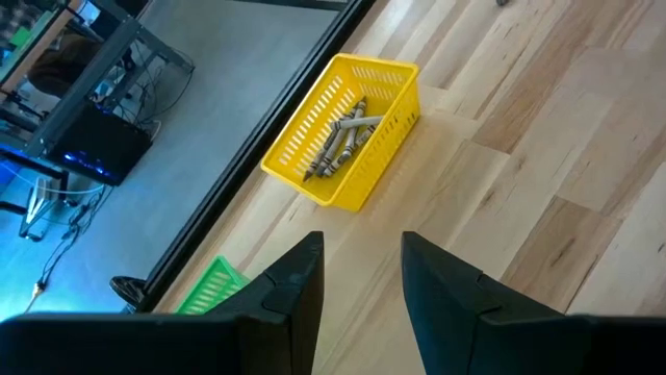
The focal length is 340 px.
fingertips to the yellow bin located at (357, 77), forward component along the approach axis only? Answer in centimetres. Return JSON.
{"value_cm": 29.9}

